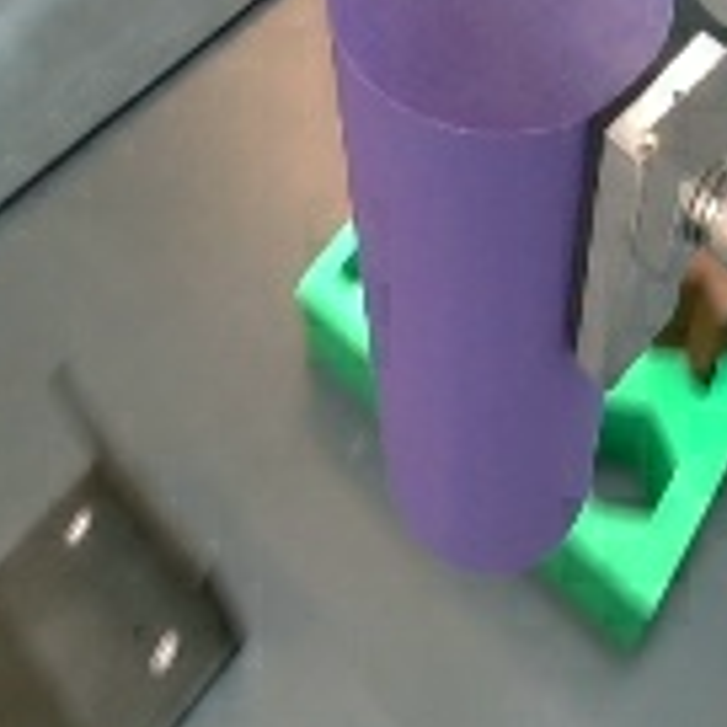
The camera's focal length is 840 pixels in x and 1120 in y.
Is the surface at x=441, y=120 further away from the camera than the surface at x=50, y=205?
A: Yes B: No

B: No

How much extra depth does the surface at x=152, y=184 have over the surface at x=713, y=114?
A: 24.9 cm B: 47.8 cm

B: 47.8 cm

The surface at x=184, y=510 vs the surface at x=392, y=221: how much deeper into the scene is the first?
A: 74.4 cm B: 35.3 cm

B: 35.3 cm

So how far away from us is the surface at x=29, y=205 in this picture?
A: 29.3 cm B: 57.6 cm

B: 57.6 cm

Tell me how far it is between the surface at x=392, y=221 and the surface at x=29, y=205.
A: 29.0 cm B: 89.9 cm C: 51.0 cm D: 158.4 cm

C: 51.0 cm

